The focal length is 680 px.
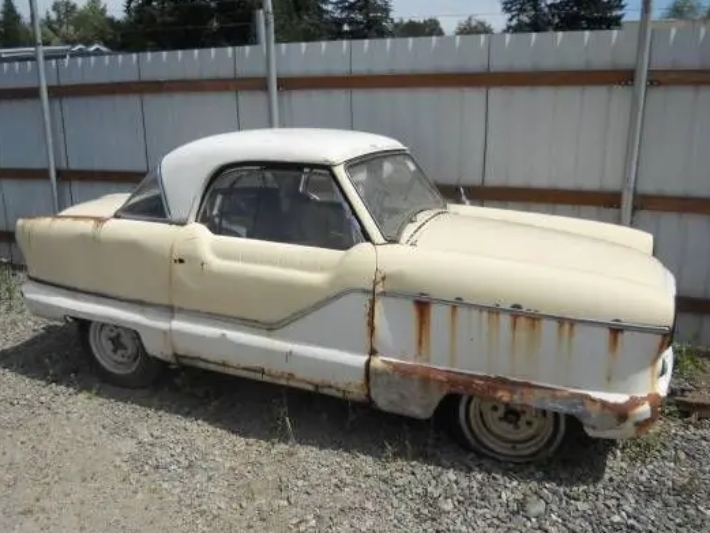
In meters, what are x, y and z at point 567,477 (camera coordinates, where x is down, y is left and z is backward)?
(1.08, -1.08, -3.45)

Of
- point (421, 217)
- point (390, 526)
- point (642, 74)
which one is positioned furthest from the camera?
point (642, 74)

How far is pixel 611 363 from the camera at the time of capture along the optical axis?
3.14 metres

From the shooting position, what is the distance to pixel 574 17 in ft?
94.5

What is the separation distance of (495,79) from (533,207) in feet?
3.40

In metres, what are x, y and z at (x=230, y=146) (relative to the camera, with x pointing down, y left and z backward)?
(-0.71, 0.74, -4.02)

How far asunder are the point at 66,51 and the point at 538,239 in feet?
68.1

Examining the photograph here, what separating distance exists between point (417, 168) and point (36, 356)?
3.23m

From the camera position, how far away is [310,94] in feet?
19.5

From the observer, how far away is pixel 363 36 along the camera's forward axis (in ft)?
103

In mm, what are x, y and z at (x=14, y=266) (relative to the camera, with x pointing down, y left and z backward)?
(0, 3900, -7716)

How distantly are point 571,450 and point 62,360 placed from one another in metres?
3.66

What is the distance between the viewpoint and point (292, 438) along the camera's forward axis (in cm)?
385

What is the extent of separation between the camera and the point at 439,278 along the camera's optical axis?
3.34 metres

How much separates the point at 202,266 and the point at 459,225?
1.51 meters

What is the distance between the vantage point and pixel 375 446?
3.79 metres

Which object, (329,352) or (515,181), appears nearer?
(329,352)

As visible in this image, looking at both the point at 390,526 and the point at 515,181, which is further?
the point at 515,181

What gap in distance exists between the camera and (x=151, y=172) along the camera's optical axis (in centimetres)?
436

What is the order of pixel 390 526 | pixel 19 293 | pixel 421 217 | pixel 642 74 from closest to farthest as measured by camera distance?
pixel 390 526 < pixel 421 217 < pixel 642 74 < pixel 19 293

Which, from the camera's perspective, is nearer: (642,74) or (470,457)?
(470,457)

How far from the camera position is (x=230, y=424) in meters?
4.08

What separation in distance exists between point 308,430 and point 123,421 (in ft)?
3.83
